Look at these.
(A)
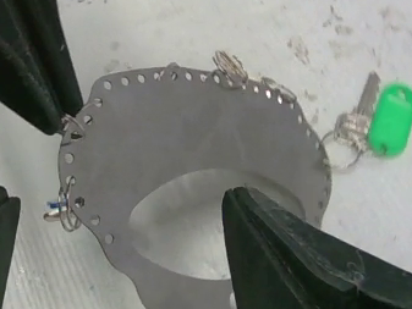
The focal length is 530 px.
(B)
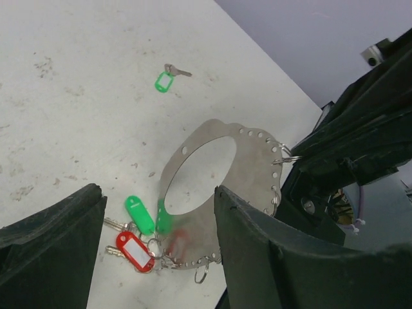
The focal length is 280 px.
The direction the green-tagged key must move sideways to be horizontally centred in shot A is left.
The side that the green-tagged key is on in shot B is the left.
